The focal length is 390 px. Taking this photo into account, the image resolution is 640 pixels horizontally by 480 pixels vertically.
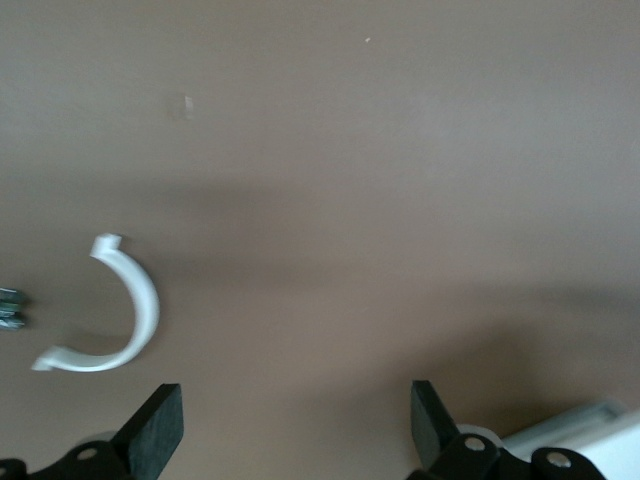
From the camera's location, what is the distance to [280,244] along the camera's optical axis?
456mm

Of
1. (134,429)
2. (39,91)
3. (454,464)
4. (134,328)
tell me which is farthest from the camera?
(134,328)

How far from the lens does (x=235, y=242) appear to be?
17.90 inches

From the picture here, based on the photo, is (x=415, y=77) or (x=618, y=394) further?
(x=618, y=394)

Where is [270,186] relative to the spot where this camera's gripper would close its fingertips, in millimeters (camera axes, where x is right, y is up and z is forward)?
(-49, 128, 276)

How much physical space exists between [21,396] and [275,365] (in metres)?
0.333

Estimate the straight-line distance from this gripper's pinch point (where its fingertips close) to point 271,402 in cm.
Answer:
37.3

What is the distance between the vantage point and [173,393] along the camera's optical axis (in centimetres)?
14.2

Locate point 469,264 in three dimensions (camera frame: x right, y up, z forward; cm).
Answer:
(17.5, -2.4, 46.3)

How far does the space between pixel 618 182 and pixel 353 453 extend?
1.548ft

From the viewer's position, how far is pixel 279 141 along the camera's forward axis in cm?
42.9

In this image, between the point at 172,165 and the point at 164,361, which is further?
the point at 164,361

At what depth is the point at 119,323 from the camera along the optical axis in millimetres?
477

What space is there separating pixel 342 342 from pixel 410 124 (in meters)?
0.271

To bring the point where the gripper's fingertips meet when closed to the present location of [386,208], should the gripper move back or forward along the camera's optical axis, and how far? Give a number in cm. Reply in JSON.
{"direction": "forward", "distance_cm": 28.3}

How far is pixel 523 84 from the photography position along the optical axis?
41.8cm

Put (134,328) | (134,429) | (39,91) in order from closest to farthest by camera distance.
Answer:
(134,429)
(39,91)
(134,328)

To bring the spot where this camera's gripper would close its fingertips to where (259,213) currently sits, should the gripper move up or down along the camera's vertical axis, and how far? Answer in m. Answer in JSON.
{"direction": "up", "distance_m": 0.098}

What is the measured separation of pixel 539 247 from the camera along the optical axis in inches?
18.07

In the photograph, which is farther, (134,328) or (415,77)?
(134,328)

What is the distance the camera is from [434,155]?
43.4cm

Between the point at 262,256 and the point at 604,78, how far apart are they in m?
0.427

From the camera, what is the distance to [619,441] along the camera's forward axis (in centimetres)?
47.0

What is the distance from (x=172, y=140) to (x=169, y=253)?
13.0cm

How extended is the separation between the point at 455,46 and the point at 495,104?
2.99 inches

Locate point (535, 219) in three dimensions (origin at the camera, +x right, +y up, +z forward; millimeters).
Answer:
(249, 29, 452)

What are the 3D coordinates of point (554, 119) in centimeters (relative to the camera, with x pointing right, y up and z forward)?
(25.7, 13.9, 42.6)
